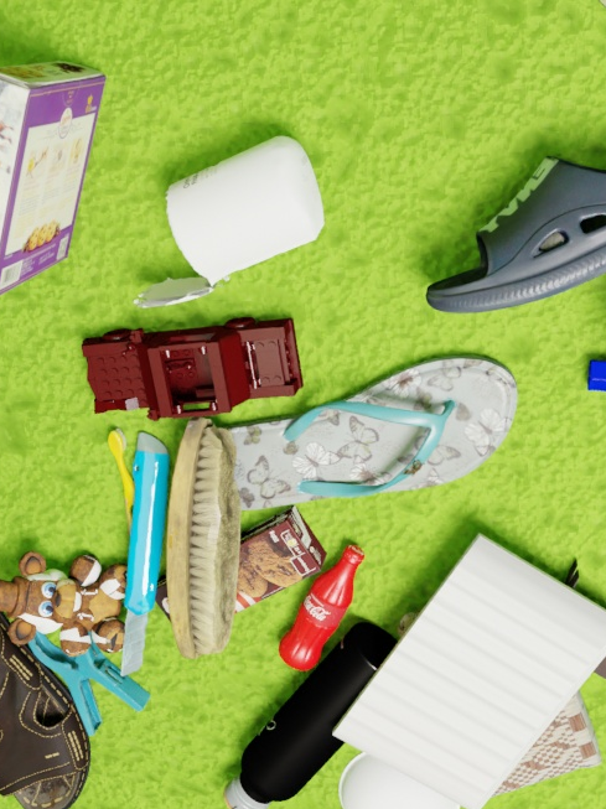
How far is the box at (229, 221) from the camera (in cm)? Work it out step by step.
Opposite edges: (133, 301), (323, 214)
True size parallel to the image plane ≈ 15.1 cm
Size in pixels = √((323 - 133)² + (301 - 214)²) = 209 px
Focal length ≈ 1140 px
Distance = focal length × true size / size in pixels = 1140 × 15.1 / 209 = 82.4 cm
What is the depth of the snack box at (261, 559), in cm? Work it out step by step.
Opposite edges: (166, 614), (312, 532)
True size parallel to the image plane ≈ 14.0 cm
Size in pixels = √((312 - 166)² + (614 - 532)²) = 167 px
Distance = focal length × true size / size in pixels = 1140 × 14.0 / 167 = 95.6 cm
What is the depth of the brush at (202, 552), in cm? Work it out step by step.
Opposite edges: (207, 418), (190, 659)
True size parallel to the image plane ≈ 19.0 cm
Size in pixels = √((207 - 190)² + (659 - 418)²) = 242 px
Distance = focal length × true size / size in pixels = 1140 × 19.0 / 242 = 89.5 cm
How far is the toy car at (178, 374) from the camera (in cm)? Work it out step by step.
Opposite edges: (87, 379), (299, 358)
True size parallel to the image plane ≈ 16.4 cm
Size in pixels = √((299 - 87)² + (379 - 358)²) = 213 px
Distance = focal length × true size / size in pixels = 1140 × 16.4 / 213 = 87.8 cm
